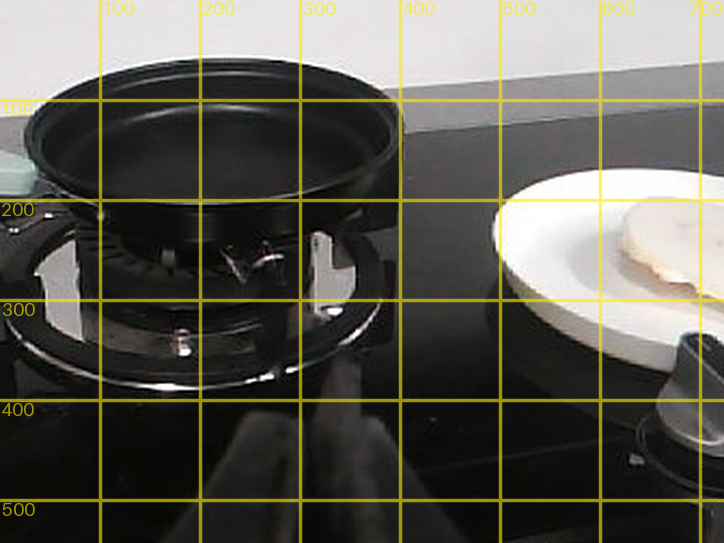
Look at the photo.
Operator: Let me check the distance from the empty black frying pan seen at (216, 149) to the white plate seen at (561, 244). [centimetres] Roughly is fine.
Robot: 18
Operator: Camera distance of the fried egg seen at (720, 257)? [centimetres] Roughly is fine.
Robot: 51
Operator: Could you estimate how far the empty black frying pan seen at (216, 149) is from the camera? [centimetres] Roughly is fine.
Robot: 50
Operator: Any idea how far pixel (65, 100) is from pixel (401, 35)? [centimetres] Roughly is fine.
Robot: 35
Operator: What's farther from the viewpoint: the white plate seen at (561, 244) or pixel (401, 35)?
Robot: pixel (401, 35)
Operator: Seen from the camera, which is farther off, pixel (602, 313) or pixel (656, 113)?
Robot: pixel (656, 113)
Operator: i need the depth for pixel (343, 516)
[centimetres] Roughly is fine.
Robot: 9
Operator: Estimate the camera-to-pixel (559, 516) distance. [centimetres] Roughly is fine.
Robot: 38
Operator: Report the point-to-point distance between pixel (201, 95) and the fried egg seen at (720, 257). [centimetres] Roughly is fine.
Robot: 26
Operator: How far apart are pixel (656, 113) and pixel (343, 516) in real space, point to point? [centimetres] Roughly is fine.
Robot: 70
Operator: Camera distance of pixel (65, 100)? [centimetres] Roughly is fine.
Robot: 49
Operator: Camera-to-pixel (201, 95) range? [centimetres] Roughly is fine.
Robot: 53
